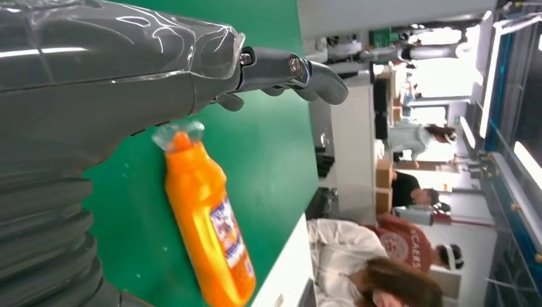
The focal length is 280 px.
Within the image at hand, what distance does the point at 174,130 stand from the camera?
35.6 cm

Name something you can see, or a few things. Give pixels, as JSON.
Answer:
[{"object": "orange plastic bottle", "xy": [205, 224]}]
